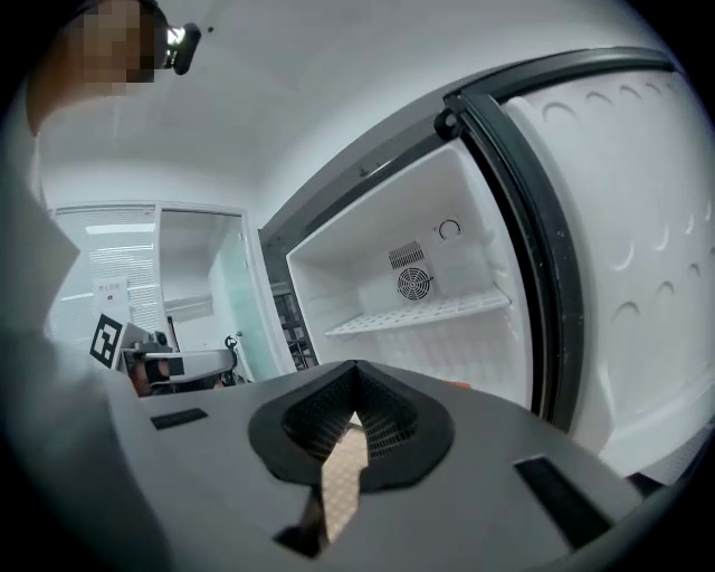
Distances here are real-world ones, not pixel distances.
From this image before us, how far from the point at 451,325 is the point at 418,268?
159mm

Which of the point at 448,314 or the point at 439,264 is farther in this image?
the point at 439,264

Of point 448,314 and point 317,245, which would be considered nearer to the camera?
point 448,314

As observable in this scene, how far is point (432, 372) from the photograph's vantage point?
403 millimetres

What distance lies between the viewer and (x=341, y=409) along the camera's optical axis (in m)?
0.09

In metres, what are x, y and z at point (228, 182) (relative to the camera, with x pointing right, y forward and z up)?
(-1.528, 1.518, 1.175)

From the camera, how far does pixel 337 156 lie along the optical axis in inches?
40.41

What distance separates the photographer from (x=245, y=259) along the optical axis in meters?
1.55

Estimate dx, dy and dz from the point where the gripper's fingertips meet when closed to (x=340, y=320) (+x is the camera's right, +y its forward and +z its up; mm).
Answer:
(-41, 327, -45)

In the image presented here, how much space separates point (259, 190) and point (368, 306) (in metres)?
2.00

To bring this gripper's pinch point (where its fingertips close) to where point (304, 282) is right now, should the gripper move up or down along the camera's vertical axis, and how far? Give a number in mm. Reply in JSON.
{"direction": "up", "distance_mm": 54}

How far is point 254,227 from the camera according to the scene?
1671 millimetres

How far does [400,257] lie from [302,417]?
38.3cm

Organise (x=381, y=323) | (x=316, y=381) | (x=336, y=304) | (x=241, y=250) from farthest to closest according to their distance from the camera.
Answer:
1. (x=241, y=250)
2. (x=336, y=304)
3. (x=381, y=323)
4. (x=316, y=381)

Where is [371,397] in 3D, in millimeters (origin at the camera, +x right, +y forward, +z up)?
(7, 86, -66)

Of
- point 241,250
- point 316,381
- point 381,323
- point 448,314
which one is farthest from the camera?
point 241,250

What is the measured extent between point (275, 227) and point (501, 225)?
75.34 inches

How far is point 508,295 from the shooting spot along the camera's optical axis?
17.0 centimetres

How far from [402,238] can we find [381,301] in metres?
0.17

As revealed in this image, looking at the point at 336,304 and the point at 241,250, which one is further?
the point at 241,250

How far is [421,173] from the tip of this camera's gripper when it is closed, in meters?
0.22

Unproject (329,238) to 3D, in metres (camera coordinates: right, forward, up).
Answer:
(-0.056, 0.312, 0.084)

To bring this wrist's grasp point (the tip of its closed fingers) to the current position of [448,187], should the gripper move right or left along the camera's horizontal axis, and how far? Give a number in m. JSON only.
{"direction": "right", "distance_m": 0.143}

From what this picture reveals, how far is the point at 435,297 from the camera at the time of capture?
1.220ft

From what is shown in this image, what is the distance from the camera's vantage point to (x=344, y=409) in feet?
0.31

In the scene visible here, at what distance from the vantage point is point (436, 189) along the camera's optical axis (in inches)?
8.80

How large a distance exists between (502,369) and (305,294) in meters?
0.48
